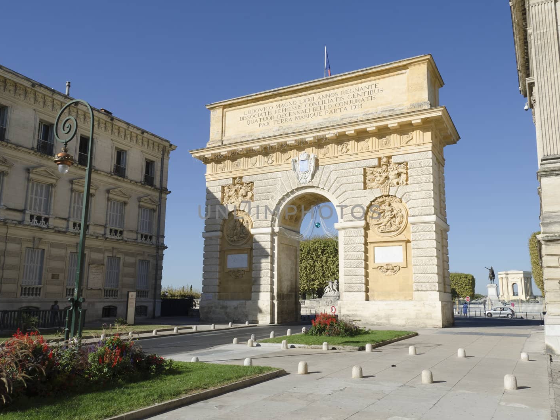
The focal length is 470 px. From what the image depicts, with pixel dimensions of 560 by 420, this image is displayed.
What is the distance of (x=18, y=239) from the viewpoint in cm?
2503

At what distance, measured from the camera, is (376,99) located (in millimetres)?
26377

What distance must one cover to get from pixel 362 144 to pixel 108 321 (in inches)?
708

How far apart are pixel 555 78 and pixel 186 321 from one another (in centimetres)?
2373

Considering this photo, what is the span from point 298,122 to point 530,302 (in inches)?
2426

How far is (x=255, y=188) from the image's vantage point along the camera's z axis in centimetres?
2925

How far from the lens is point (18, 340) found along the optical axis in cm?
756

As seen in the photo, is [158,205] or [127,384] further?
[158,205]

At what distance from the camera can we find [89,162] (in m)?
11.4

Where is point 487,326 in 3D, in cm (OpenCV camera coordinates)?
(1092, 615, 2464)

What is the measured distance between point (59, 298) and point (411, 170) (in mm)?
20763

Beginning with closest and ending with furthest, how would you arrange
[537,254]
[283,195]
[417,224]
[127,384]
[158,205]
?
[127,384], [417,224], [283,195], [158,205], [537,254]

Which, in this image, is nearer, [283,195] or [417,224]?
[417,224]

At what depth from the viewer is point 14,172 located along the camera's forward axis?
82.9 ft

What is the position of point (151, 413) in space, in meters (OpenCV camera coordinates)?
(-1.86, 2.95, 6.87)

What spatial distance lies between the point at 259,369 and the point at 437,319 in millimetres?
14973

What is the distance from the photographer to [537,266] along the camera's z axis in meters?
46.4

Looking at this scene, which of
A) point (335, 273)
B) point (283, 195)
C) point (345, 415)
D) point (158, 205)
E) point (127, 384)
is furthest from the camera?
point (335, 273)

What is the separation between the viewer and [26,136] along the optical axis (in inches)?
1025

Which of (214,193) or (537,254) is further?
(537,254)

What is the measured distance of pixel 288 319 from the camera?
29402mm

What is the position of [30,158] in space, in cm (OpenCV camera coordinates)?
(-1374, -283, 2620)

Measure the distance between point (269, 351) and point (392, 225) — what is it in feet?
41.8
